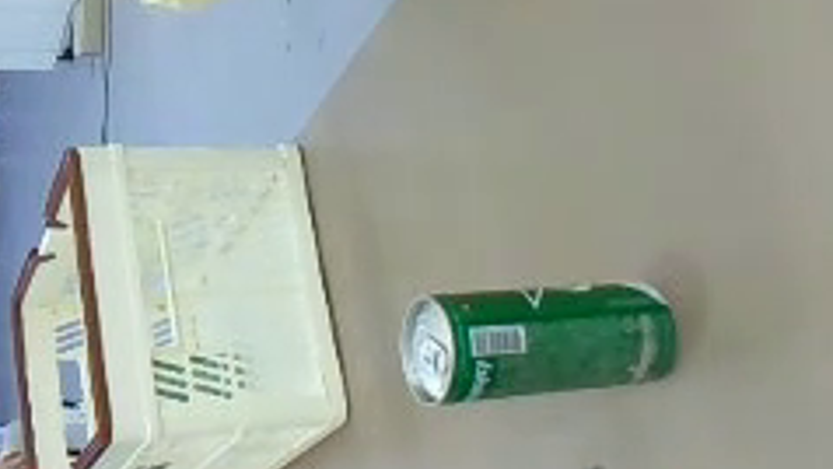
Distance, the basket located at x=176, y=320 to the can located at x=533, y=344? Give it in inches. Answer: 18.0 inches.
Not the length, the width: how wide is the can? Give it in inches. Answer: 2.0 inches.
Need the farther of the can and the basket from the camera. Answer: The basket.
